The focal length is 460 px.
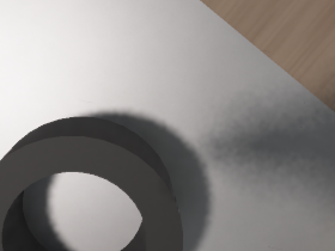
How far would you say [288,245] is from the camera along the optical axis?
303 mm

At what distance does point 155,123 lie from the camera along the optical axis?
0.279 meters

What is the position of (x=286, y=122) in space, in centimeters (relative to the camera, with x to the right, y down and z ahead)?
(7.1, -0.2, 28.5)

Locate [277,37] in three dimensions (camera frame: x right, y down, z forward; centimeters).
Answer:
(6.3, -5.1, 27.4)

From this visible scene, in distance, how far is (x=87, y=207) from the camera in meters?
0.288

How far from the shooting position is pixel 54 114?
0.895ft

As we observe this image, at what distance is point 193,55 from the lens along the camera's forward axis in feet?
0.892

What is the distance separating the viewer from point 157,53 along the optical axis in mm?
270

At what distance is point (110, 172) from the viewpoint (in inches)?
9.20

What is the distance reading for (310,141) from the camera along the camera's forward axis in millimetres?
289

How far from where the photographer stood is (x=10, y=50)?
262mm
